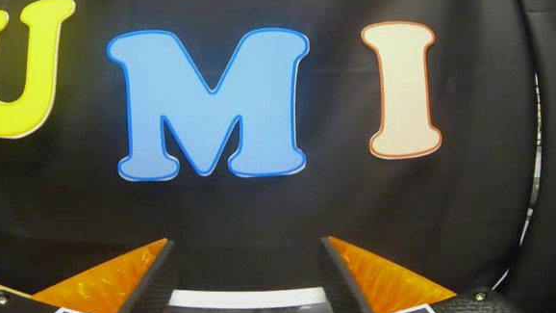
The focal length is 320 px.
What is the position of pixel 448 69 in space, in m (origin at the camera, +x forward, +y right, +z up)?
(0.564, 0.374, 0.195)

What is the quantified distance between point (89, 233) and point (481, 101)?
88.8 cm

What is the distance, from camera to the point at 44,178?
463 millimetres

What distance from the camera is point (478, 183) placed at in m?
0.61

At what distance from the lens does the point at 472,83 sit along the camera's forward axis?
22.70 inches

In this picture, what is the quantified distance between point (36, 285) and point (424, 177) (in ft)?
3.03

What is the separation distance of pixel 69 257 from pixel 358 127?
654 millimetres

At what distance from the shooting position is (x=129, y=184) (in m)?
0.50

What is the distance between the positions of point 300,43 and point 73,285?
51.4 centimetres

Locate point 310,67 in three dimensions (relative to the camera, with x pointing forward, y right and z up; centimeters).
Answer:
(51.6, 5.9, 17.4)

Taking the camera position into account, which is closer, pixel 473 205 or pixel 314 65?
pixel 314 65

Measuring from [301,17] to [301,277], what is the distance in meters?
0.57

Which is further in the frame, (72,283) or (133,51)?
(133,51)

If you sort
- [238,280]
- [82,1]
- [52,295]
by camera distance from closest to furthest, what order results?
[52,295]
[82,1]
[238,280]

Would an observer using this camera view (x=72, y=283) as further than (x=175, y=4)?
No

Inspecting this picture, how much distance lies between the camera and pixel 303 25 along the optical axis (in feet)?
1.64

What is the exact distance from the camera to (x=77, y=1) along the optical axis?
404 millimetres

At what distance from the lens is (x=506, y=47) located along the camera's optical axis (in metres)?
0.58

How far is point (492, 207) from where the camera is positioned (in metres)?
0.62

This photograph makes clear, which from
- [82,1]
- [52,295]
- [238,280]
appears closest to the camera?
[52,295]

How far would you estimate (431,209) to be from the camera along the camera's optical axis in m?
0.61

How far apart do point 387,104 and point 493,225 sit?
0.48 meters

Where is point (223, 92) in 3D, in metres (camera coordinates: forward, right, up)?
(0.492, -0.090, 0.118)
